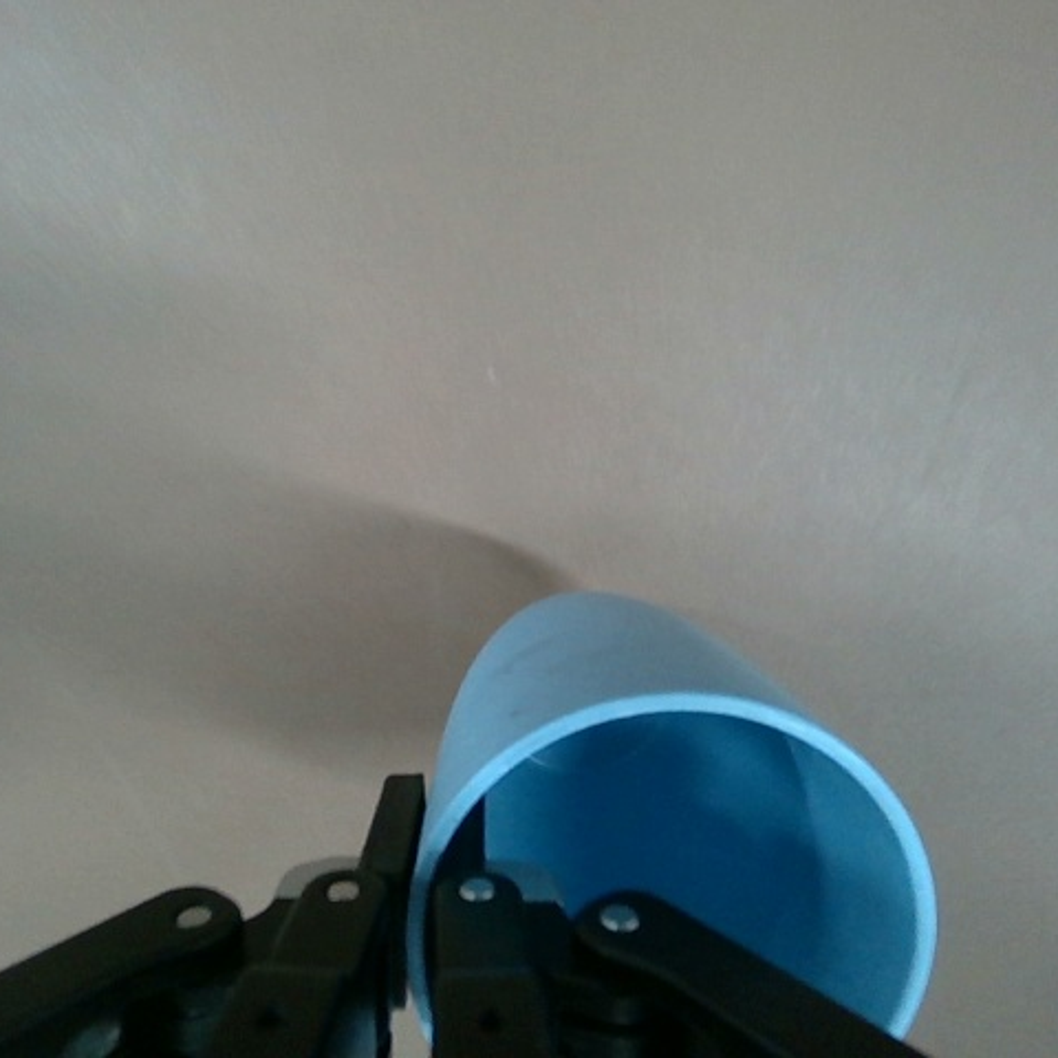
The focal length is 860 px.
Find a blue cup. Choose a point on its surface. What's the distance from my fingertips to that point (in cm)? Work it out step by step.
Where the fingertips would meet: pixel (431, 861), depth: about 16.4 cm
Blue cup: pixel (633, 759), depth: about 22.0 cm
Forward = object depth - fingertip depth = 22.0 - 16.4 = 5.6 cm
Right of the fingertips: about 4.8 cm
Down from the fingertips: about -0.5 cm
Distance = sqrt(forward^2 + right^2 + down^2) = sqrt(5.6^2 + 4.8^2 + (-0.5)^2) = 7.4 cm
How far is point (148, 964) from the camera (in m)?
0.101
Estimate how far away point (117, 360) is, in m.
0.230
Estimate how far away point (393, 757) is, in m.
0.254
